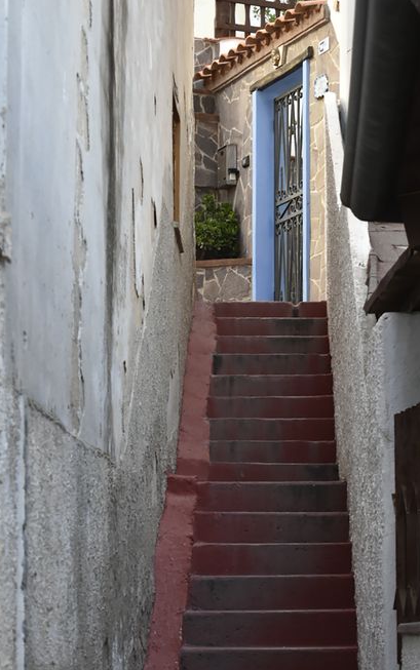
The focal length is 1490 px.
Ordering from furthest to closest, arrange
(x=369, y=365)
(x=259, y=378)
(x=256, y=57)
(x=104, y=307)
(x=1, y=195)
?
(x=256, y=57)
(x=259, y=378)
(x=369, y=365)
(x=104, y=307)
(x=1, y=195)

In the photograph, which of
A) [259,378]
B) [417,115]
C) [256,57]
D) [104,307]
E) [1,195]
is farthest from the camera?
[256,57]

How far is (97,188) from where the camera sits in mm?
5768

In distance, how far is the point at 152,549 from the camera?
846 cm

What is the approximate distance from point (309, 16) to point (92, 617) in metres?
10.3

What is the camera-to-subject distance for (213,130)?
17.4 m

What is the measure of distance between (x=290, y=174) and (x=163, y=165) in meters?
6.25

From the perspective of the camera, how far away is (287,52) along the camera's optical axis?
50.4 ft

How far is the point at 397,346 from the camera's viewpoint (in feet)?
21.8

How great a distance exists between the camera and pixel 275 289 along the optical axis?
15784mm

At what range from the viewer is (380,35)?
4214 millimetres

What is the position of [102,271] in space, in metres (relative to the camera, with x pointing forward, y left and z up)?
(5.95, 0.43, 0.25)

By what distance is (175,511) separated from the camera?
30.0ft

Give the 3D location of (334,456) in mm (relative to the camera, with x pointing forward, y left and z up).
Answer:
(9934, -827, -807)

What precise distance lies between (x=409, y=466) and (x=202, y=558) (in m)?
2.76

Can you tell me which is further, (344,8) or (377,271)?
(344,8)

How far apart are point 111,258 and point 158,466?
269 cm

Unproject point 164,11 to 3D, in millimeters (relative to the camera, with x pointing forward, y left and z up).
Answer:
(9743, 297, 2121)

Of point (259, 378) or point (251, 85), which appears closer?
point (259, 378)

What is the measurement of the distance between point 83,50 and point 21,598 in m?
2.33

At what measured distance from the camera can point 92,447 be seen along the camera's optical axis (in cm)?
551

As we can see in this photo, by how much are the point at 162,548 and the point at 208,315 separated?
3.71 metres

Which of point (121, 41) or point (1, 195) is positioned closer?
point (1, 195)
